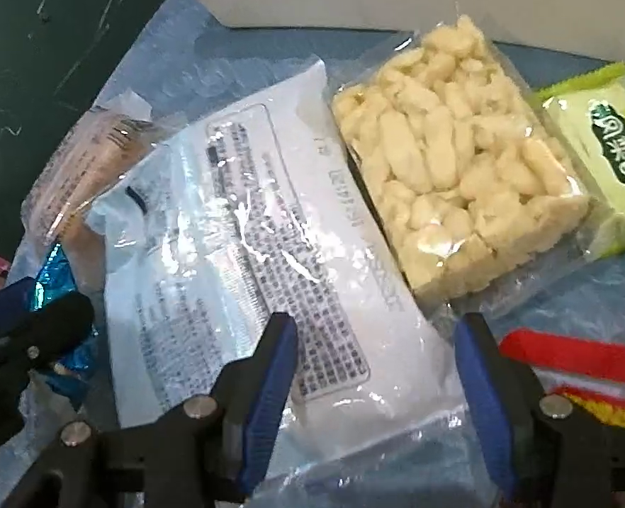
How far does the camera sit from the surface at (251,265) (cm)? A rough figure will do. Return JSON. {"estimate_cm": 14}
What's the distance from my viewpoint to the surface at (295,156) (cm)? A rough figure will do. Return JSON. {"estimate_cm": 14}
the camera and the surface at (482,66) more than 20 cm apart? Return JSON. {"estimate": false}
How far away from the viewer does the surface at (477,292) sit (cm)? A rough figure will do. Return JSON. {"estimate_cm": 13}
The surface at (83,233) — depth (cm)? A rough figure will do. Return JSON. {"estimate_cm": 19}
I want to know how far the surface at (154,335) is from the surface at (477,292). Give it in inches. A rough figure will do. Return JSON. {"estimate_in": 4}
